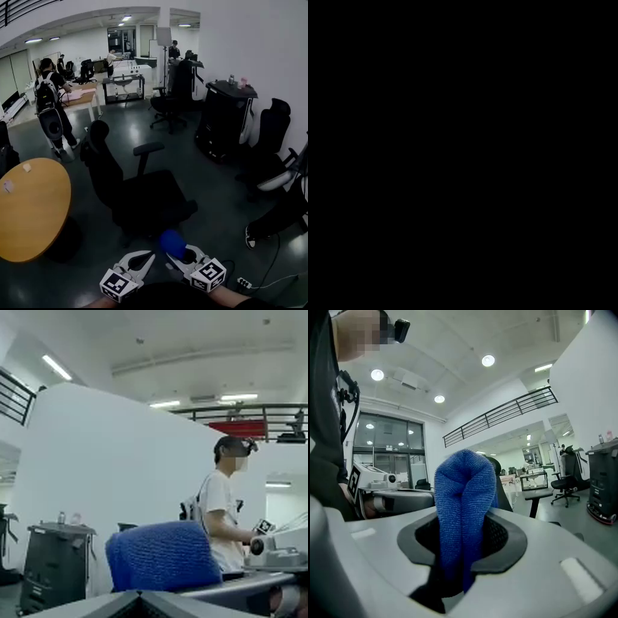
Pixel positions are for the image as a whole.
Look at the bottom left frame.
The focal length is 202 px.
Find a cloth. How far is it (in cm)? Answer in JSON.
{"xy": [163, 558], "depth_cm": 14.5}
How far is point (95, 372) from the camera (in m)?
5.56
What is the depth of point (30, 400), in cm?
389.1
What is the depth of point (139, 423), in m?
2.55
